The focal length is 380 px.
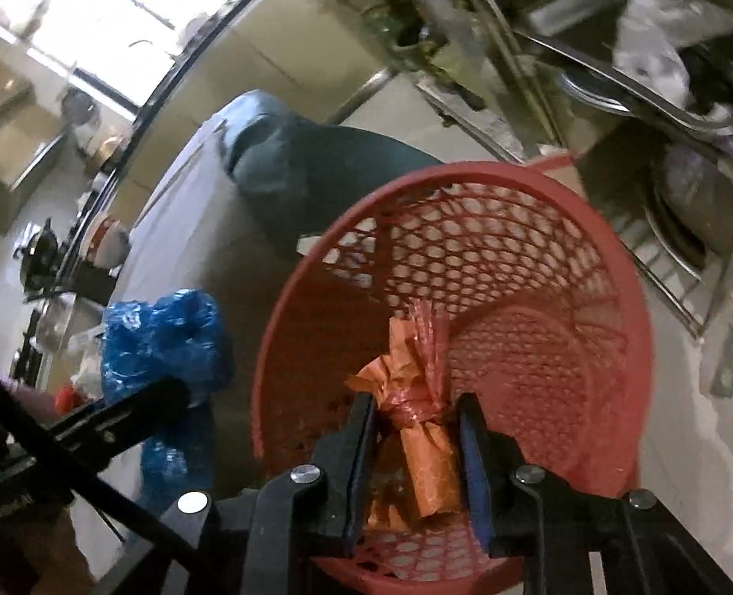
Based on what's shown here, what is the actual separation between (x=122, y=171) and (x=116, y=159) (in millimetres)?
312

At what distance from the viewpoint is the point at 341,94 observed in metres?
1.549

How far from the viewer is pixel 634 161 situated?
56.4 centimetres

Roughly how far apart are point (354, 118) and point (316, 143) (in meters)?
1.350

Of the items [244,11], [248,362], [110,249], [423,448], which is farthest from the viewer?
[244,11]

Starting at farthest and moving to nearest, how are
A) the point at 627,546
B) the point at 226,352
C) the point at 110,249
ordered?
the point at 110,249 > the point at 226,352 > the point at 627,546

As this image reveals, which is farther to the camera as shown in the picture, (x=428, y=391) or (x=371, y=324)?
(x=371, y=324)

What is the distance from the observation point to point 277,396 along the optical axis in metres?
0.259

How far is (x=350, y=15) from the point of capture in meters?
1.276

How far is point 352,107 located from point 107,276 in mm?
1310

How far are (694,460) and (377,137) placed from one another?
27.37 inches

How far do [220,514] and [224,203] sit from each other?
28.4 centimetres

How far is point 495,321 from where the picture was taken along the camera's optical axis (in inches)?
11.81

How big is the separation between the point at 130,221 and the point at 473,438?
5.848 feet

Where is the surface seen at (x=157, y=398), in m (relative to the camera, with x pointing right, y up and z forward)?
(-0.086, -0.040, 0.132)

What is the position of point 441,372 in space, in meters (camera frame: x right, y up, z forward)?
(0.022, -0.023, 0.112)

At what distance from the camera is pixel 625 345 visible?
0.393 feet

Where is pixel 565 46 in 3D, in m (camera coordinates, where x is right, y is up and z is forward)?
(0.188, 0.253, 0.275)

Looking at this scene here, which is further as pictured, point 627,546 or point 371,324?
point 371,324

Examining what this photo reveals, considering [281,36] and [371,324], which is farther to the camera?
[281,36]

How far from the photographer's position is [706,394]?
1.325ft

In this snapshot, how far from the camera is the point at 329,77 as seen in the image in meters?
1.480

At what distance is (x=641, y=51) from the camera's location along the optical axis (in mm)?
214
